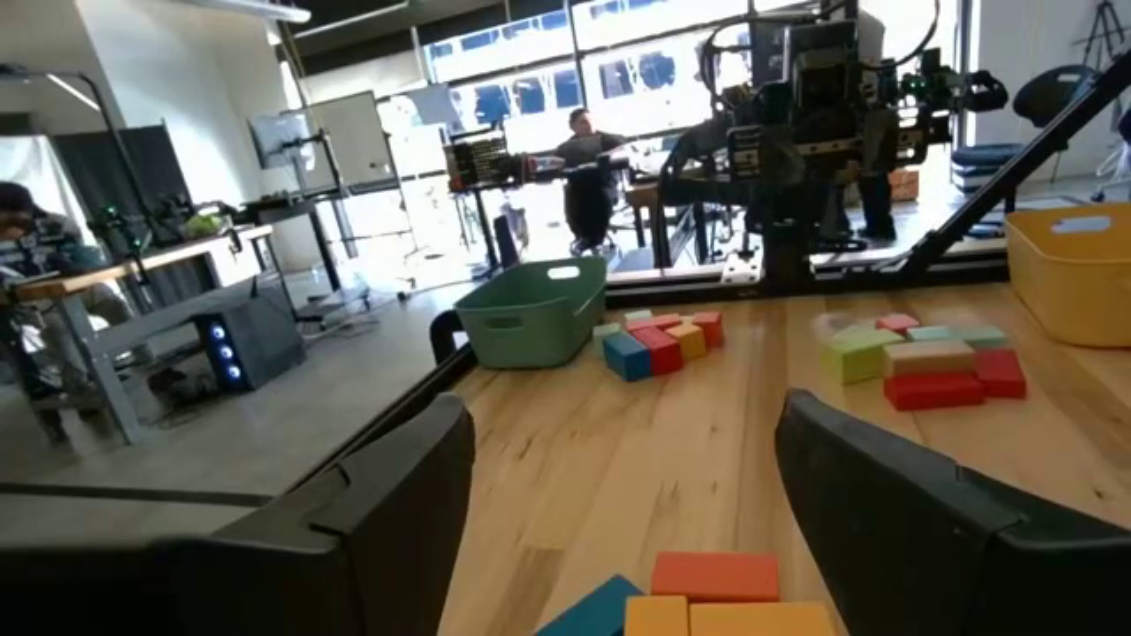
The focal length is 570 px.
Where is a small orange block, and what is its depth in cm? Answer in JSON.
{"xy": [713, 576], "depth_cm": 28.3}
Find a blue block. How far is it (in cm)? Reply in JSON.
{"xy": [626, 354], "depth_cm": 56.2}
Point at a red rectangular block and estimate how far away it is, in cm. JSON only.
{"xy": [999, 364], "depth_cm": 42.6}
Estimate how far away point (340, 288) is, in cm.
410.2
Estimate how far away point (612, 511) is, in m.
0.38
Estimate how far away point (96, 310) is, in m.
2.92
